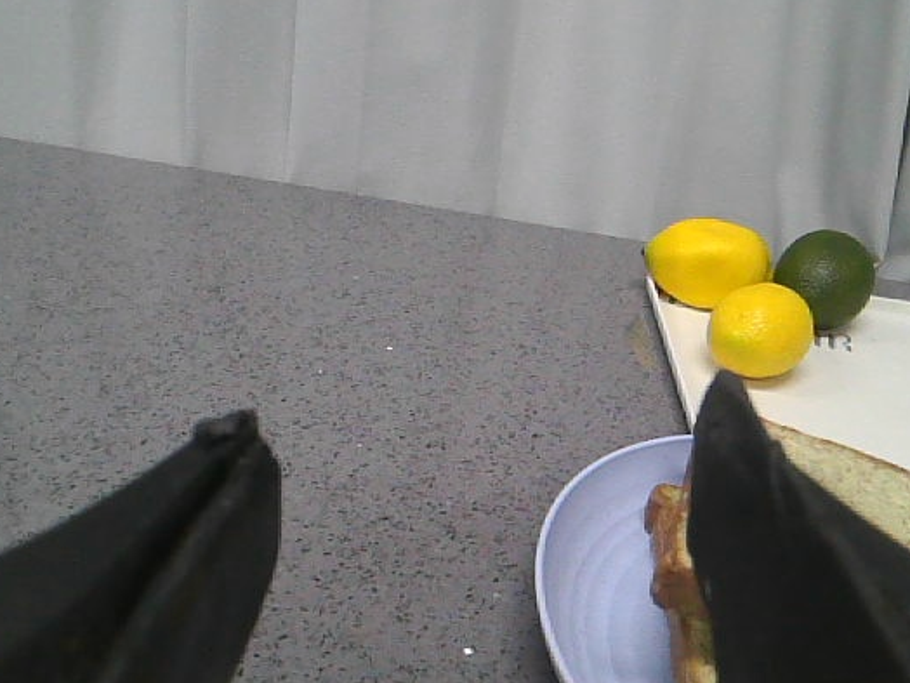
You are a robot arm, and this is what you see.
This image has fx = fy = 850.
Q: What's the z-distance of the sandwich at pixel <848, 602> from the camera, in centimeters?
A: Around 7.7 cm
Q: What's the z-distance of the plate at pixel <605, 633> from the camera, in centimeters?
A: Around 31.2 cm
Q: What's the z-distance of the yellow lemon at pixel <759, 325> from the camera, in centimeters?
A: Around 50.0 cm
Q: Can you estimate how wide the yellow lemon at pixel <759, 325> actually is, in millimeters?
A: Around 60 mm
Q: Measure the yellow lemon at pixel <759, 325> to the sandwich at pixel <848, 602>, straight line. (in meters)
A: Around 0.439 m
